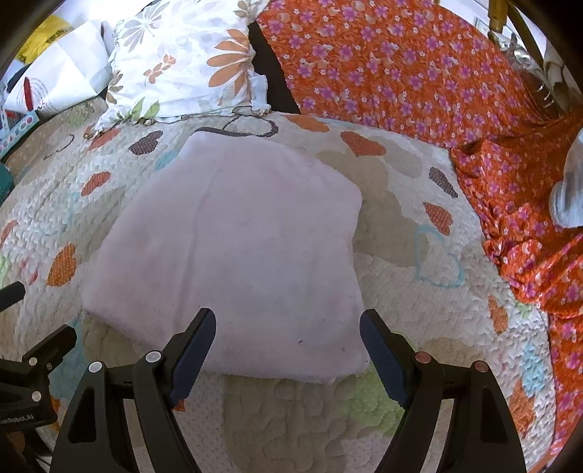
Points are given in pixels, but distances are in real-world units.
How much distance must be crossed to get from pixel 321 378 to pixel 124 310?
5.54 inches

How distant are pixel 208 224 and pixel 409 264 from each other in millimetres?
213

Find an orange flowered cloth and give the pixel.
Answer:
[418, 69]

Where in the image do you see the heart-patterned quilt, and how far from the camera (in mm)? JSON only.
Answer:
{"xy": [400, 226], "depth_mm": 260}

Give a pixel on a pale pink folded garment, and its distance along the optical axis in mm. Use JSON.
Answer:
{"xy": [233, 250], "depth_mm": 163}

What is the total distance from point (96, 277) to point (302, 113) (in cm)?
52.3

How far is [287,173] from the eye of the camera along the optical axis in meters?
0.23

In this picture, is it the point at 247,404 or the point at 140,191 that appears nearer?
the point at 247,404

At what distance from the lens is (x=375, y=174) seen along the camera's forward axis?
0.31m

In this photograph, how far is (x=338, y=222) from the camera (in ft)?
0.62

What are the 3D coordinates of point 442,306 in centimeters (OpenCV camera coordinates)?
(17.1, 6.2, 20.0)

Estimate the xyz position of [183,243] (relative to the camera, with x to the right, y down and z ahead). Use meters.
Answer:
(-0.080, -0.005, 0.159)

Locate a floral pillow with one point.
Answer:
(182, 61)

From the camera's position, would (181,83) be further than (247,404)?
Yes

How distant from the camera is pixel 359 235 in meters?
0.24

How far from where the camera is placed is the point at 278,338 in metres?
0.14

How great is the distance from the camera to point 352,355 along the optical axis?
0.13 m

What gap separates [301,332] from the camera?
5.42 inches

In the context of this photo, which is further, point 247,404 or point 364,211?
point 364,211

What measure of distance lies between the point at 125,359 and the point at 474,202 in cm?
55.6

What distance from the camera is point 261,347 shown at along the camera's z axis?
13.2 cm
